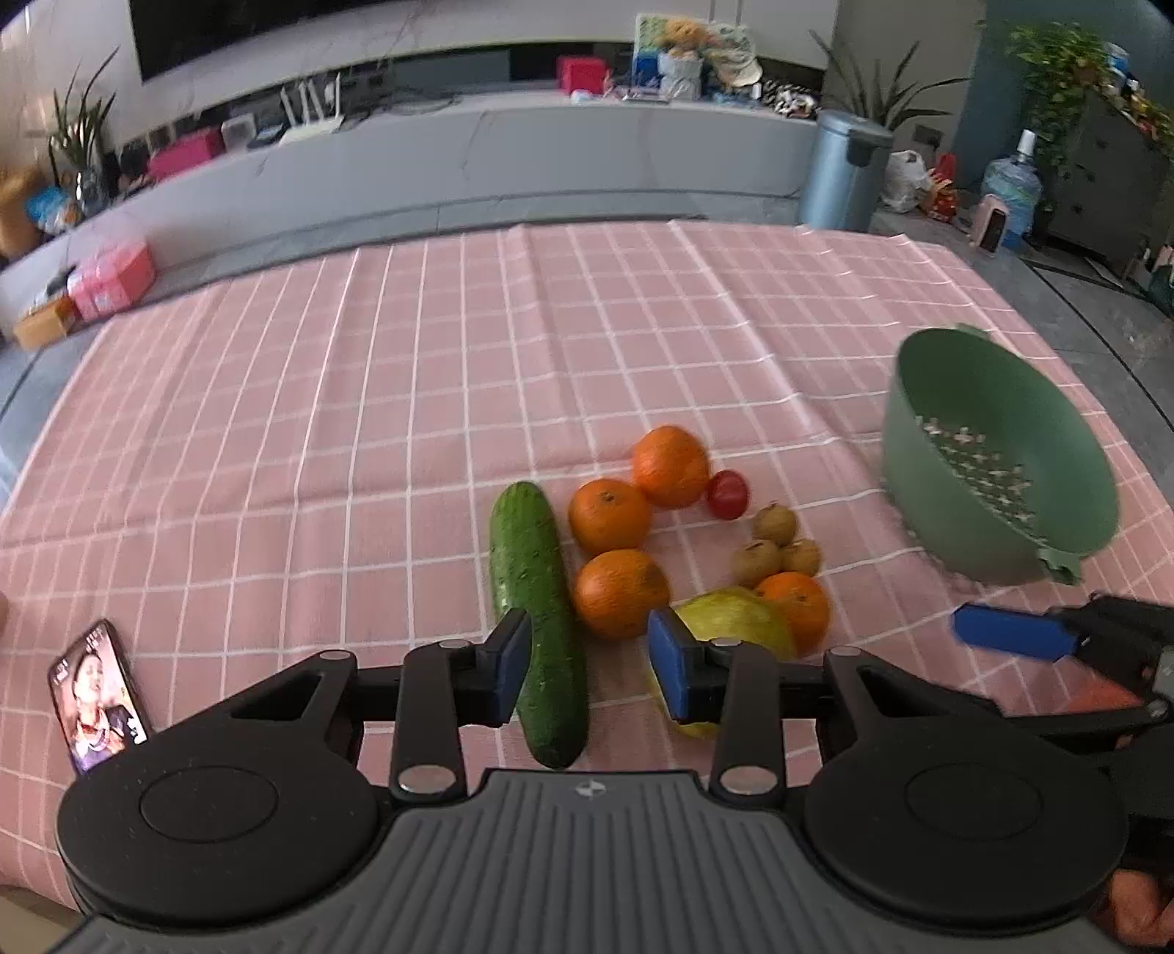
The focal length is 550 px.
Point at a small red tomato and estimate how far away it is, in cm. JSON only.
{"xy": [728, 494], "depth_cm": 30.8}
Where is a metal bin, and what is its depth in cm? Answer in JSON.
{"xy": [841, 169], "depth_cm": 129.2}
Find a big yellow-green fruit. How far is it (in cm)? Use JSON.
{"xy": [738, 621], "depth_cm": 21.2}
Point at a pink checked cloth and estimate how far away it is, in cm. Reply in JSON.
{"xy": [331, 412], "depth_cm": 36.5}
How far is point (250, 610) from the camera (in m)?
0.267
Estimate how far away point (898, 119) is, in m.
1.395
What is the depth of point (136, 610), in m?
0.257
